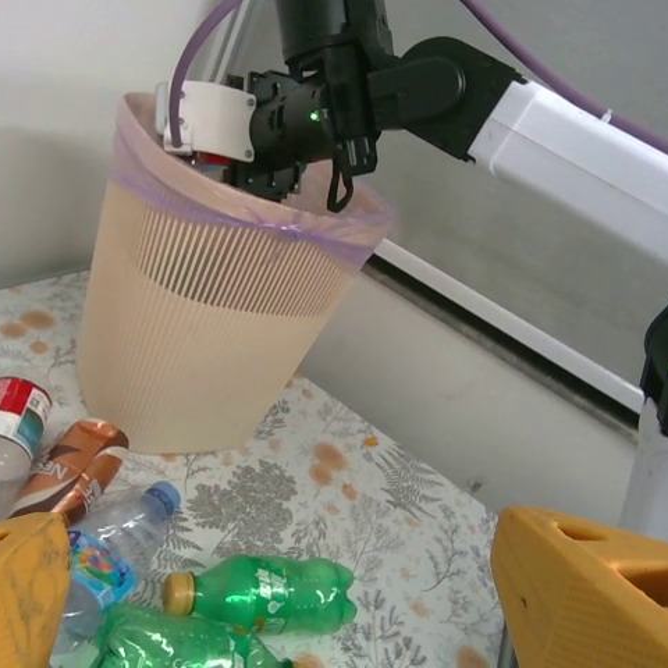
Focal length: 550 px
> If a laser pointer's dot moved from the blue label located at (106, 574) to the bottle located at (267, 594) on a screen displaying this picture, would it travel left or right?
right
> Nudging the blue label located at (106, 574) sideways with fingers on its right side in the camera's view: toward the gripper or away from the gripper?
away from the gripper
